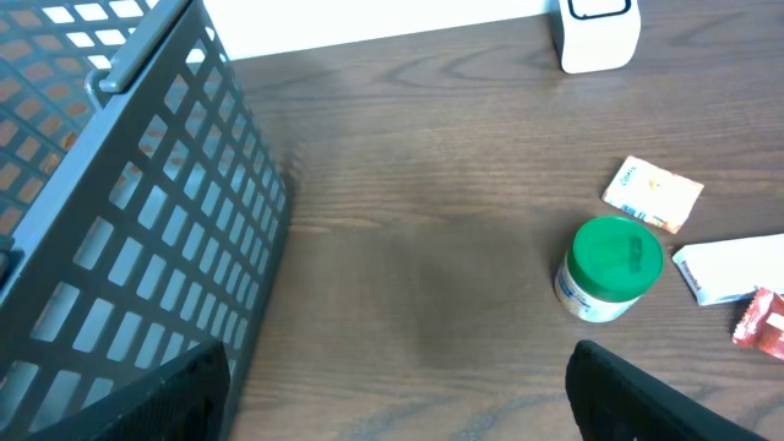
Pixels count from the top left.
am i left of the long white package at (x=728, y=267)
yes

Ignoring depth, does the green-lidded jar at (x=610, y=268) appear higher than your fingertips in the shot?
yes

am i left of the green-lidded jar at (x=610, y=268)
yes

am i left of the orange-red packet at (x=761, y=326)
yes

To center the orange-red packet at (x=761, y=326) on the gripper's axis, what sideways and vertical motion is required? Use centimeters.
right by 30.2 centimeters and down by 14.9 centimeters

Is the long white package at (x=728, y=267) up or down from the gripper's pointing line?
down

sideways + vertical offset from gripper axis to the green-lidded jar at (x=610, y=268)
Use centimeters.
right by 16.6 centimeters and down by 9.5 centimeters

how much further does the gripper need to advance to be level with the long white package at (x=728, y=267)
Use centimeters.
22.2 centimeters

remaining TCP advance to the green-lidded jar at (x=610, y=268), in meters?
0.187 meters

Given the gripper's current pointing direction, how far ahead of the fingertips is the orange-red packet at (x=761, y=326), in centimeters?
18.4 centimeters

